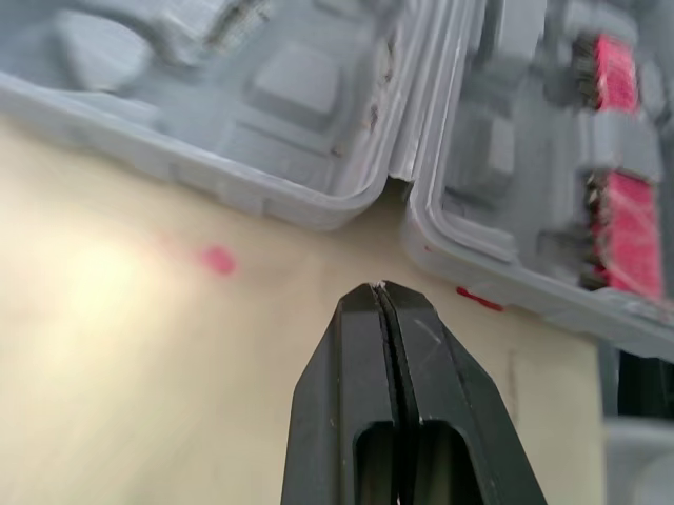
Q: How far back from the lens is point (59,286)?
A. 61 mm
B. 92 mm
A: B
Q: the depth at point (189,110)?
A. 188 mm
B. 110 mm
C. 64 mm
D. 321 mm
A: B
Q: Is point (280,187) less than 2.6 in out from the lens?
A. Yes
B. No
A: B
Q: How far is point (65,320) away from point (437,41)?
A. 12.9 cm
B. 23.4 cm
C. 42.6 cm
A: A
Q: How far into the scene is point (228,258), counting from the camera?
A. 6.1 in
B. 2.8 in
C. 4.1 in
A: C
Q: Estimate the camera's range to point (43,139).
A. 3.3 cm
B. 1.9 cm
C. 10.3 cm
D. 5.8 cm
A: C
